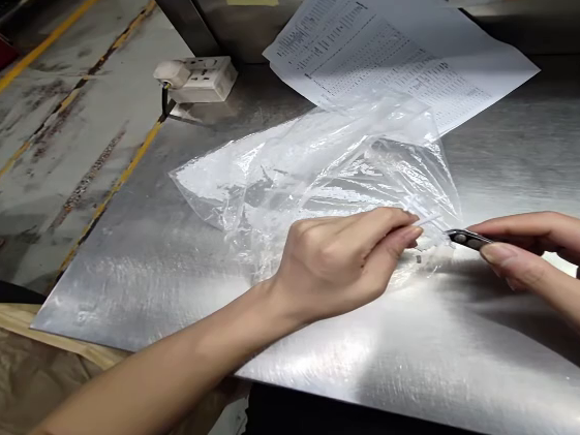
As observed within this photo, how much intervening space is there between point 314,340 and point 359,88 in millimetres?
397

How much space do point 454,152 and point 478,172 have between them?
1.61 inches

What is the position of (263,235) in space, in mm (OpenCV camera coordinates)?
(-28, 24, 354)

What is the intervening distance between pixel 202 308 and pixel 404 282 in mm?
204

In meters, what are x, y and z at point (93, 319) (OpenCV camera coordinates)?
(-0.205, 0.141, 0.371)

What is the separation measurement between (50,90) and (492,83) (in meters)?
2.698

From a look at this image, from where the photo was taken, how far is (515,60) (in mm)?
350

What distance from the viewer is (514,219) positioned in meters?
0.193

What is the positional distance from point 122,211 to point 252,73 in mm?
338

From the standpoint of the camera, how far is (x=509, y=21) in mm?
333

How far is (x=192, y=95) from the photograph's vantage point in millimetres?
480

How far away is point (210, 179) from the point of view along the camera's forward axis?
0.414 meters

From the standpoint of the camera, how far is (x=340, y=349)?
290 mm

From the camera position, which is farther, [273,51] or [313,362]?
[273,51]

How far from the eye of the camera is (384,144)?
34.0 cm

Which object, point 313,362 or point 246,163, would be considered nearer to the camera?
point 313,362

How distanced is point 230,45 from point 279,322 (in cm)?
53.6

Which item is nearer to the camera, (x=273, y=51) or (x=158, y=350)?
(x=158, y=350)

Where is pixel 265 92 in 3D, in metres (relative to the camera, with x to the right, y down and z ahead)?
(-0.037, -0.253, 0.476)

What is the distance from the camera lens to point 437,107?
1.252ft

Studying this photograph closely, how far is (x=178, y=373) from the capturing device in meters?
0.261
